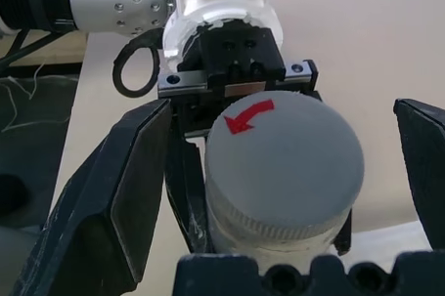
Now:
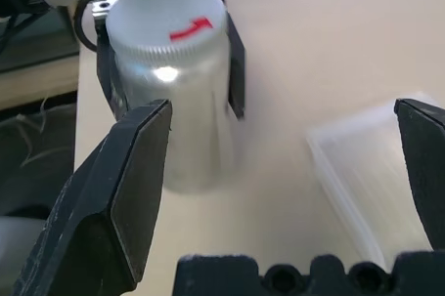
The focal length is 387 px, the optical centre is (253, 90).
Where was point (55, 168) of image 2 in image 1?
[37, 140]
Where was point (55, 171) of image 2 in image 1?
[36, 144]
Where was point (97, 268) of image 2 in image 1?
on the gripper
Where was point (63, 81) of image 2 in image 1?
[62, 51]
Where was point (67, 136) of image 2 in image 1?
[56, 109]
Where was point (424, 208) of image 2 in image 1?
on the gripper
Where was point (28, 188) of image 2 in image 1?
[6, 156]
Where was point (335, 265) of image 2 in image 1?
on the gripper
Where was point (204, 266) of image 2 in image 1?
on the gripper
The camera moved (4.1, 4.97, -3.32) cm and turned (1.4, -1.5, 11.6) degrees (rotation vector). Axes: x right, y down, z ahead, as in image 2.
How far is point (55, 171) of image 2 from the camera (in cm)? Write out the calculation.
In image 1: (36, 144)
Lens distortion: small
Without the rotation = (36, 144) rotated by (-1.4, 1.5, -11.6) degrees = (64, 194)
Shift in y = 194 - 171 = 23 px
Pixels from centre = 194 - 90 = 104 px
Depth = (focal length × move down - pixels from centre × move ahead) / shift = (387 × 4.97 - 104 × (-3.32)) / 23 = (1923.39 - (-345.28)) / 23 = 2268.67 / 23 = 98.6 cm
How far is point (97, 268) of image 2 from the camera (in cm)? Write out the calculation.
In image 1: it moves with the camera, so can't triangulate
Estimated depth ≈ 7.7 cm
